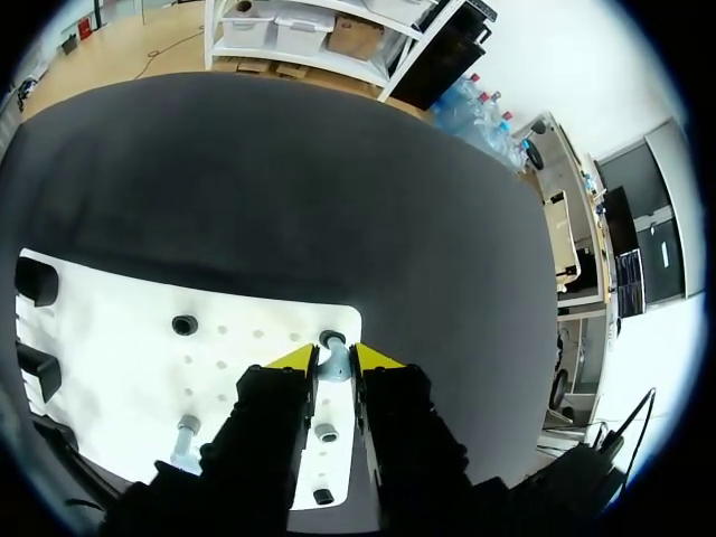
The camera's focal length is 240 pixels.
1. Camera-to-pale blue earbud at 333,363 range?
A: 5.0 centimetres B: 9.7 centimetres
B
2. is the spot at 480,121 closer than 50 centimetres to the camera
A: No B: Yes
A
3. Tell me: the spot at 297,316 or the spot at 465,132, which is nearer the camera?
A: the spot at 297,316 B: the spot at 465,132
A
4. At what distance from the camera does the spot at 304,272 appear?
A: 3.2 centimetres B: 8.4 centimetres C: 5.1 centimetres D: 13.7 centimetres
D
